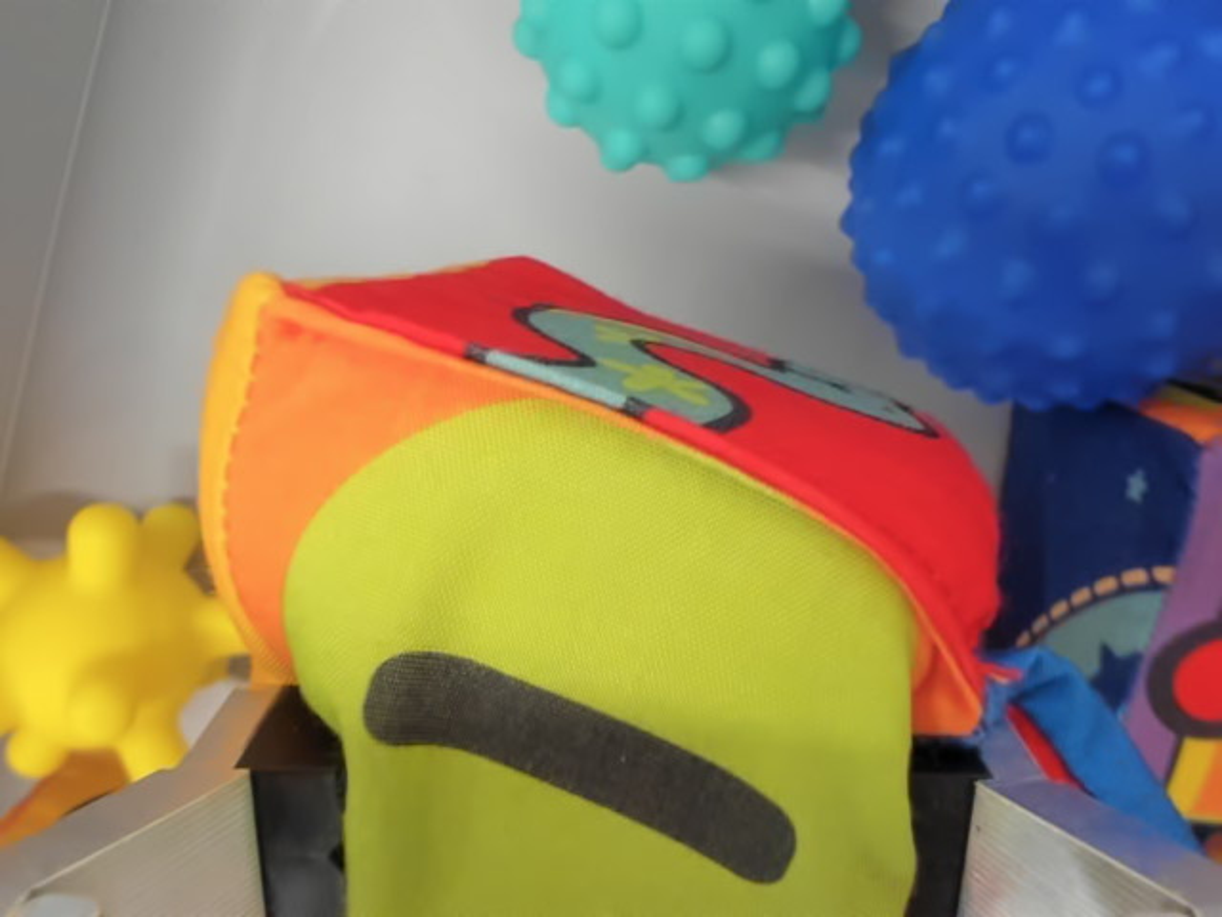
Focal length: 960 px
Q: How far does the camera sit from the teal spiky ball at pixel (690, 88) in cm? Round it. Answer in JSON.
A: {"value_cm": 17}
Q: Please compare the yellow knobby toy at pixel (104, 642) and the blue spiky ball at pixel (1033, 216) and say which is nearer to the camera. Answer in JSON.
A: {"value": "blue spiky ball"}
